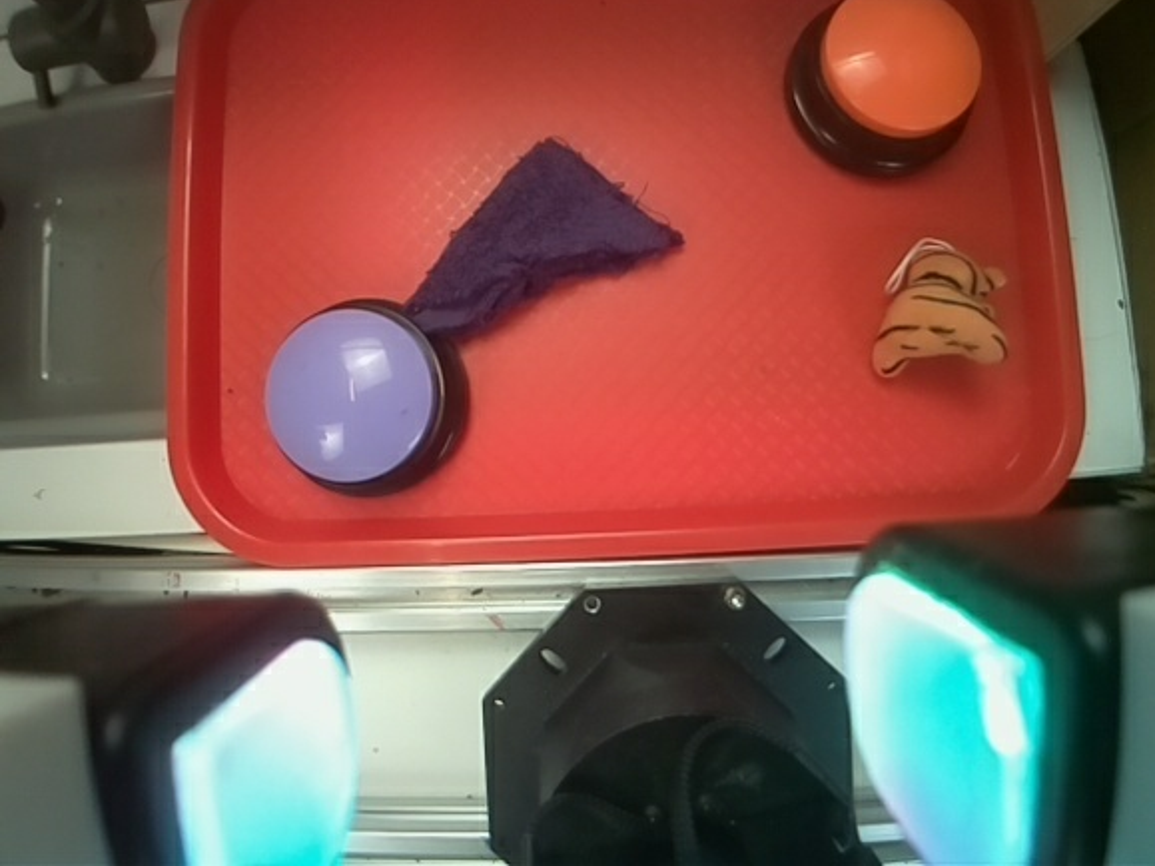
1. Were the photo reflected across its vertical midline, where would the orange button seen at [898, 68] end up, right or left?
left
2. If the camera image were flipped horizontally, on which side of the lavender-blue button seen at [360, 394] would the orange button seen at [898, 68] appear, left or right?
left
